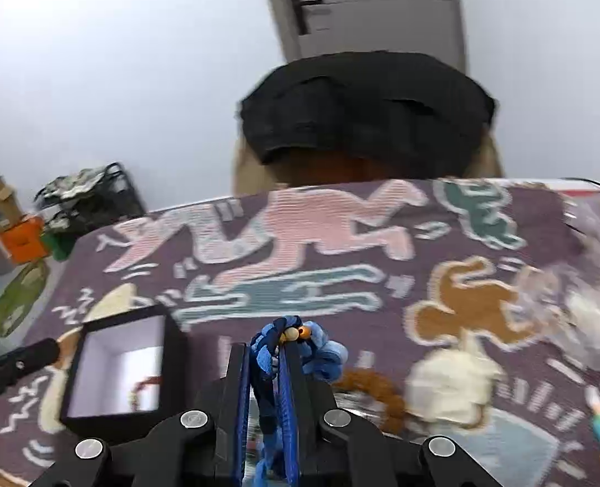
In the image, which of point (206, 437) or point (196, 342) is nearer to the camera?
point (206, 437)

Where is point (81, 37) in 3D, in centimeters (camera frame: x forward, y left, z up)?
(125.7, 107.8, 110.4)

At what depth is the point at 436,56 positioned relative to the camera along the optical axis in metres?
1.39

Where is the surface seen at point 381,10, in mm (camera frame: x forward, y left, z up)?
(1263, -402, 1062)

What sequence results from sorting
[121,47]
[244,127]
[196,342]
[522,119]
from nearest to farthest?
[196,342] < [244,127] < [522,119] < [121,47]

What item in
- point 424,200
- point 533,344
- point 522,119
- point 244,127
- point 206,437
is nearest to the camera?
point 206,437

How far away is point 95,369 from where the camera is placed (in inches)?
11.16

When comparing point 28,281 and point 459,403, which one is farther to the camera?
point 28,281

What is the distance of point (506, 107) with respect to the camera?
3.734 feet

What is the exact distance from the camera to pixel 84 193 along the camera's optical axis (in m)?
1.60

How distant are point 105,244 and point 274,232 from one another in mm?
289

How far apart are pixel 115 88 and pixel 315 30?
1044mm

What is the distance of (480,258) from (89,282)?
531 millimetres

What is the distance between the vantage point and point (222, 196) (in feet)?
6.27

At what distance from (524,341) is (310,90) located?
528 mm

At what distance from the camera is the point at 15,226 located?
185.6cm

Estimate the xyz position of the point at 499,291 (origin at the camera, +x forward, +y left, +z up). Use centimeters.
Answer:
(31.1, -21.0, -4.5)

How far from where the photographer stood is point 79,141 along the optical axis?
1.62 m

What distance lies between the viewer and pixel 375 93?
577 mm

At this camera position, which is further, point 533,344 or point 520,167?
point 520,167

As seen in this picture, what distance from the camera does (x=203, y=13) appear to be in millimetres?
1274

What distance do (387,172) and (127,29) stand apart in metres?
1.51

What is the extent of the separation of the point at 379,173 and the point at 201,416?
1.974ft
